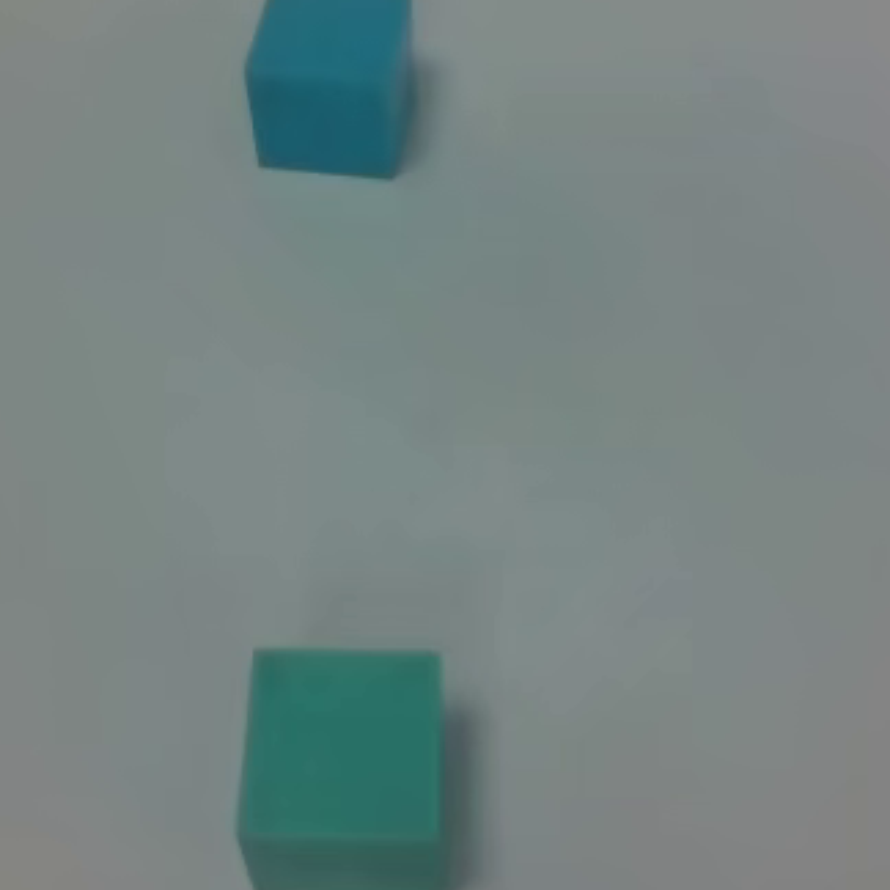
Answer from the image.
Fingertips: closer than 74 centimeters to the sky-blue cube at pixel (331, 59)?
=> Yes
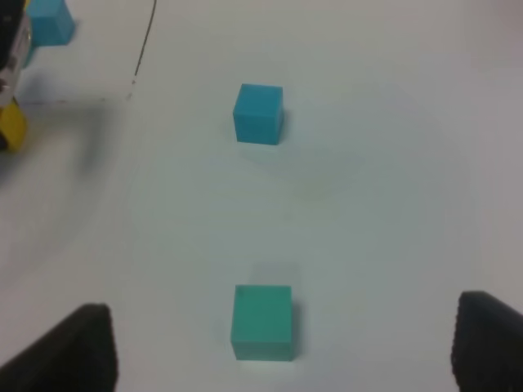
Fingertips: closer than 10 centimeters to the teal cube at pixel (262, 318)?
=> No
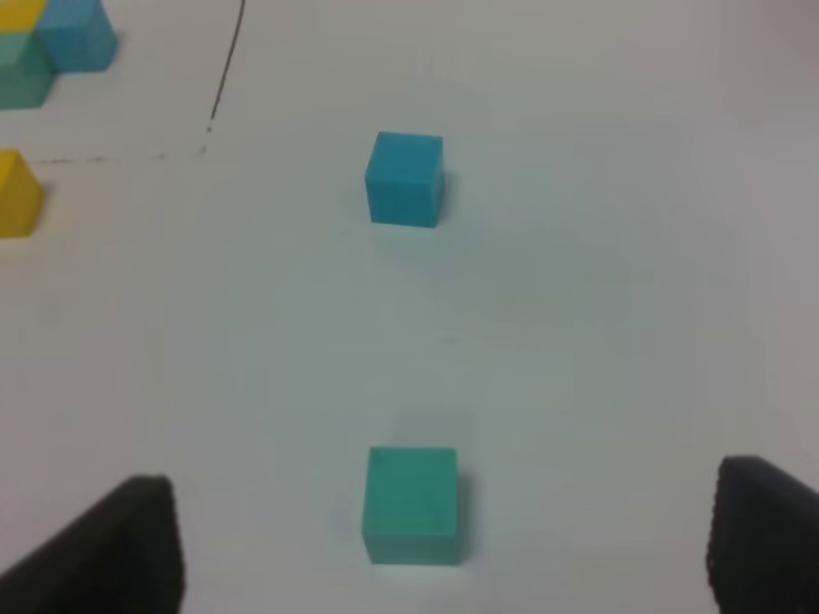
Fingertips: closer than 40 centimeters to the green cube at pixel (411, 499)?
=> Yes
